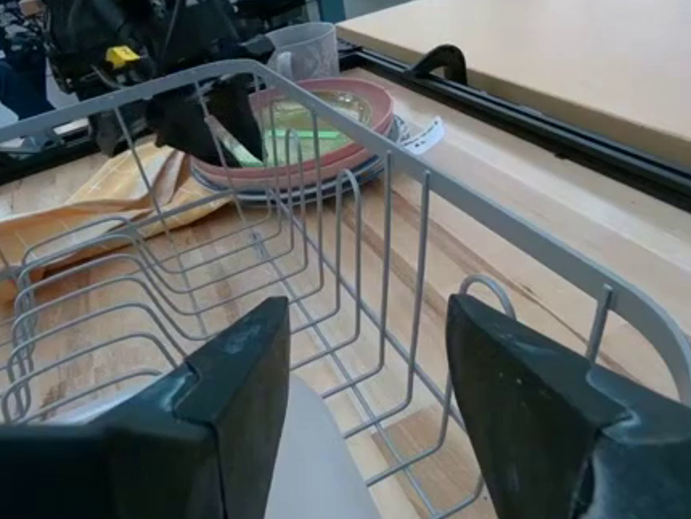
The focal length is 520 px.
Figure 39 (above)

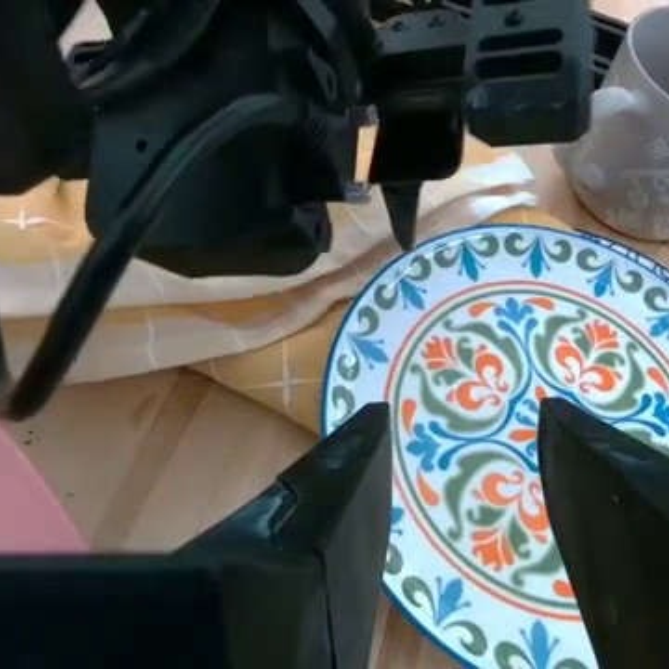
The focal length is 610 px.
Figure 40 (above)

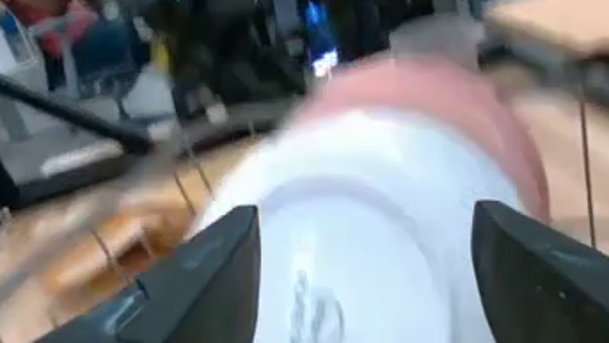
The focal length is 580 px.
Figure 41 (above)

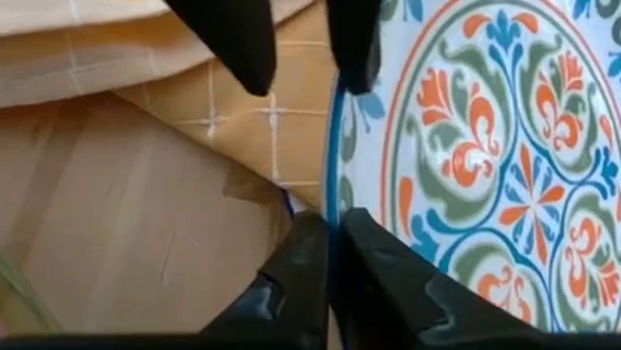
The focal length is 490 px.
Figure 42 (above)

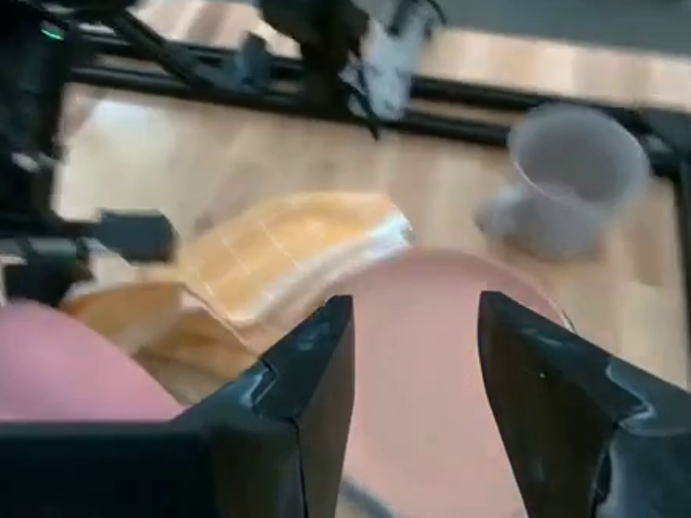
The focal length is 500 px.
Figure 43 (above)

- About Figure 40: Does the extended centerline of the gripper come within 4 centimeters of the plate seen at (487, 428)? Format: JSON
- {"answer": false}
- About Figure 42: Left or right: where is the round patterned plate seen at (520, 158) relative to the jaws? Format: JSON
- {"answer": "right"}
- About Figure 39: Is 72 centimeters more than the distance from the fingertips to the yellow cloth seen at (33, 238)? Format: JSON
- {"answer": true}
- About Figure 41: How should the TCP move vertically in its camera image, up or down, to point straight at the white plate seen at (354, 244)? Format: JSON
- {"answer": "down"}
